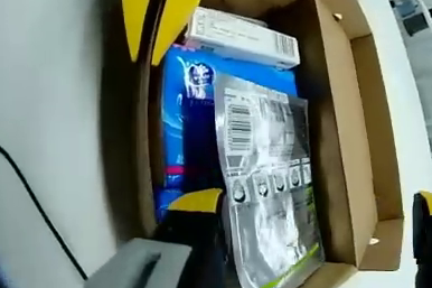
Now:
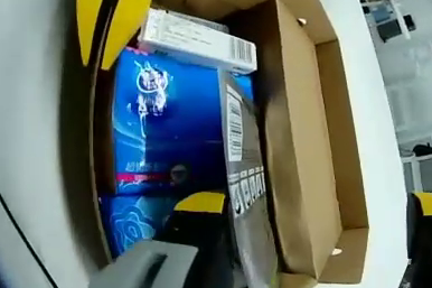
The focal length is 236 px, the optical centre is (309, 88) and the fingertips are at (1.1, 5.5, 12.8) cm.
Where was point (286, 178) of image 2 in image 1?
[327, 170]
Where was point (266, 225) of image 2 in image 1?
[311, 216]
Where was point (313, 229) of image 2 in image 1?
[355, 219]
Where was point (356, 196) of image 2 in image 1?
[392, 188]
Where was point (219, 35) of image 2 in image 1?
[263, 30]
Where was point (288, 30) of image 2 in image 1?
[327, 25]
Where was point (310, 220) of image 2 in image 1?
[352, 210]
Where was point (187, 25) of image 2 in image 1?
[232, 21]
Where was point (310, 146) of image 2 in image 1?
[351, 137]
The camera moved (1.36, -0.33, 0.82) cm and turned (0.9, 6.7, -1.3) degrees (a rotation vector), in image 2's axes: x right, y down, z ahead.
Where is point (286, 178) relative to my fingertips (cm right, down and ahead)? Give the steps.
Same point in image 1: (327, 170)
Lens distortion: too large to triangulate
Depth by eye ≈ 19.3 cm
Right of the camera ≈ -2.1 cm
Down from the camera ≈ 7.8 cm
Offset = (right, down, depth) − fingertips = (-2.1, 7.8, 19.3) − (1.1, 5.5, 12.8) = (-3.2, 2.3, 6.5) cm
Between the fingers? no
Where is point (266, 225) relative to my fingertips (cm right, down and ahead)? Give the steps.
Same point in image 1: (311, 216)
Lens distortion: too large to triangulate
Depth by eye ≈ 16.9 cm
Right of the camera ≈ -3.5 cm
Down from the camera ≈ 11.3 cm
Offset = (right, down, depth) − fingertips = (-3.5, 11.3, 16.9) − (1.1, 5.5, 12.8) = (-4.6, 5.8, 4.1) cm
Between the fingers? no
